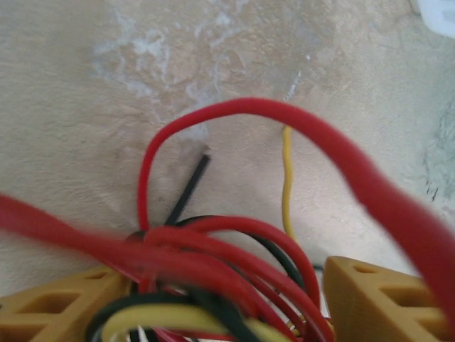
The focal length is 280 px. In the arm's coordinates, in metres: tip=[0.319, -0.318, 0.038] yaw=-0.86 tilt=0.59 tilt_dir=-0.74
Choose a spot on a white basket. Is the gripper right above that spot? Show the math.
White basket: pixel (438, 12)
Where the gripper would land: (227, 270)
Error right in the image ≈ 0.101 m
Error up in the image ≈ 0.083 m
Image right, in the arm's axes = (cos(yaw), sin(yaw)) = (cos(-0.86), sin(-0.86)) = (0.652, -0.758)
Image up, in the arm's axes = (-sin(yaw), cos(yaw)) = (0.758, 0.652)
Move = error right * image right + error up * image up = 0.101 * (0.652, -0.758) + 0.083 * (0.758, 0.652) = (0.129, -0.022) m
Target = tip + move = (0.319, -0.318) + (0.129, -0.022) = (0.448, -0.340) m
Length of the move = sqrt(0.129^2 + (-0.022)^2) = 0.131 m
Lined up (within 0.02 m)? 0.131 >= 0.02, so no
